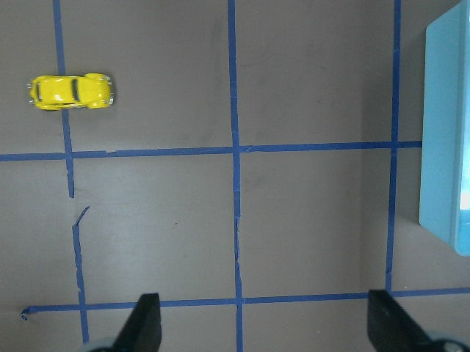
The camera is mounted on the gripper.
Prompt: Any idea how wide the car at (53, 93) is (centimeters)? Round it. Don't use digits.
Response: Four centimetres.

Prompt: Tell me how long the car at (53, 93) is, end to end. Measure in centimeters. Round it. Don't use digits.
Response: Eleven centimetres.

